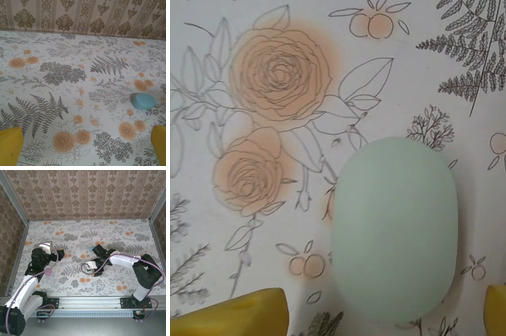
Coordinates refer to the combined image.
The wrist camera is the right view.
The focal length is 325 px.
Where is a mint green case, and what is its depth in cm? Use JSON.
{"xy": [395, 229], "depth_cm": 12.0}
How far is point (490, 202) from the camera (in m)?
0.129
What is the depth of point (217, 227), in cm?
12.1
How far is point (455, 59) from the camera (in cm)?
13.0
